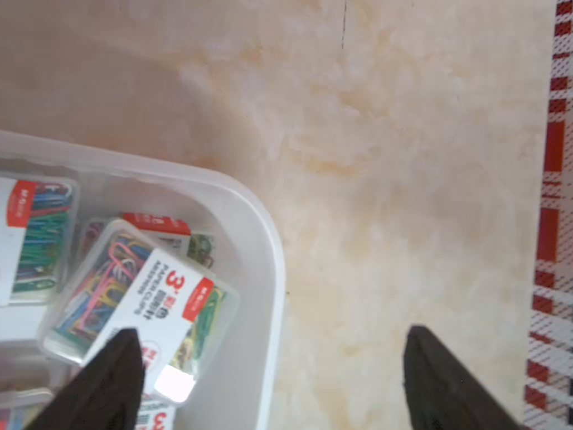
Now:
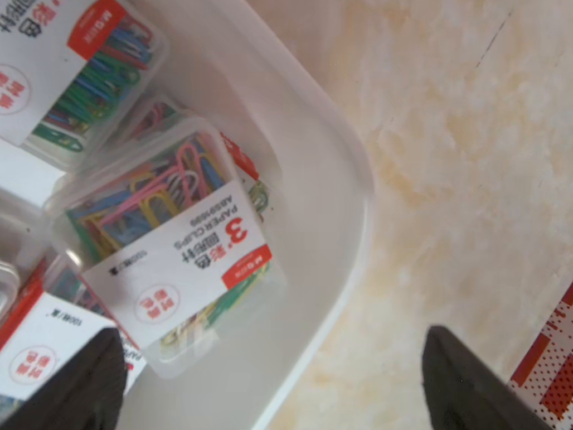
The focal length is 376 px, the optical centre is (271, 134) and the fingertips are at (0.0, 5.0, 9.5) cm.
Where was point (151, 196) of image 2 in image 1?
[106, 289]
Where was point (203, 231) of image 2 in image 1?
[151, 293]
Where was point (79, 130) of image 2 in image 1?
[48, 272]
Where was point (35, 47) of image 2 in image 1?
out of view
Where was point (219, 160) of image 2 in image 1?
[142, 241]
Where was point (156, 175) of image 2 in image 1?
[102, 275]
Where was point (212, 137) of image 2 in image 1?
[127, 230]
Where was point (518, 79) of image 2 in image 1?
[385, 35]
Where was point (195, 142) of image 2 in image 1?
[120, 238]
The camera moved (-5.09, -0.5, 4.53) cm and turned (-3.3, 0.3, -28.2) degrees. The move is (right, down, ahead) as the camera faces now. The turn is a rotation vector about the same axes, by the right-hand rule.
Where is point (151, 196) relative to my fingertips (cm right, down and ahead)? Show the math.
In image 1: (106, 289)
Lens distortion: small
Without the rotation = (106, 289) rotated by (3.3, -0.3, 28.2) degrees = (58, 171)
Disparity in x = 58 - 151 = -93 px
Pixels from centre = 58 - 271 = -213 px
Depth = (focal length * move right - pixels from centre * move ahead) / disparity = (376 * (-5.09) - (-213) * 4.53) / (-93) = (-1913.84 - (-964.89)) / (-93) = -948.95 / (-93) = 10.2 cm
Right of the camera = (x - centre x) * depth / focal length = (151 - 271) * 10.2 / 376 = -3.3 cm
Down from the camera = (y - centre y) * depth / focal length = (196 - 134) * 10.2 / 376 = 1.7 cm
Offset = (right, down, depth) - fingertips = (-3.3, 1.7, 10.2) - (0.0, 5.0, 9.5) = (-3.3, -3.3, 0.7) cm
Between the fingers? no
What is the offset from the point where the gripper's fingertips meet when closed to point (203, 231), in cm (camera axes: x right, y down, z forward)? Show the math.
In image 1: (151, 293)
Lens distortion: small
Without the rotation = (151, 293) rotated by (3.3, -0.3, 28.2) degrees = (96, 195)
Disparity in x = 96 - 203 = -107 px
Pixels from centre = 96 - 271 = -175 px
Depth = (focal length * move right - pixels from centre * move ahead) / disparity = (376 * (-5.09) - (-175) * 4.53) / (-107) = (-1913.84 - (-792.75)) / (-107) = -1121.09 / (-107) = 10.5 cm
Right of the camera ~ -1.9 cm
Down from the camera ~ 2.5 cm
Offset = (right, down, depth) - fingertips = (-1.9, 2.5, 10.5) - (0.0, 5.0, 9.5) = (-1.9, -2.5, 1.0) cm
Between the fingers? no
